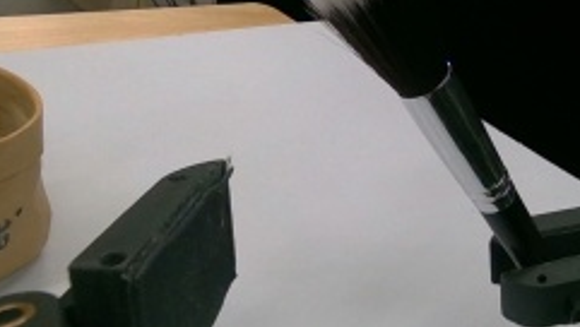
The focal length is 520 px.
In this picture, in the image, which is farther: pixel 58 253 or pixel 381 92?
pixel 381 92

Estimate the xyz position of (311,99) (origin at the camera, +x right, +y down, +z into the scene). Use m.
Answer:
(0.020, -0.055, 0.454)

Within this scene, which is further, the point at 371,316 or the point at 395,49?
the point at 371,316

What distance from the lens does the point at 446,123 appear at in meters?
0.12

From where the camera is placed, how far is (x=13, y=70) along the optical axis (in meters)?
0.39

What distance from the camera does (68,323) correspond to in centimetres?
6.9

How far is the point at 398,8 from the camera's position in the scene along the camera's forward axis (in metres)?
0.10

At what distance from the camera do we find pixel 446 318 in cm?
28.4

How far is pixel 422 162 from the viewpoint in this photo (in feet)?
1.35

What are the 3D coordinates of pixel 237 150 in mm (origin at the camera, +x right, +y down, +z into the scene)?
(-35, -9, 371)

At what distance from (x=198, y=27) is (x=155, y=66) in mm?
135

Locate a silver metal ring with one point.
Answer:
(465, 155)

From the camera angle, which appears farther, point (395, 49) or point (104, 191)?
point (104, 191)

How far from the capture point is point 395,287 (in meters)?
0.29

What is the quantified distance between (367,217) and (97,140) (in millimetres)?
176

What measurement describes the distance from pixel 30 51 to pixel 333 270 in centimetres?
28.1

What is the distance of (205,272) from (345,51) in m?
0.50

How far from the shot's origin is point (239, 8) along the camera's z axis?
633 mm
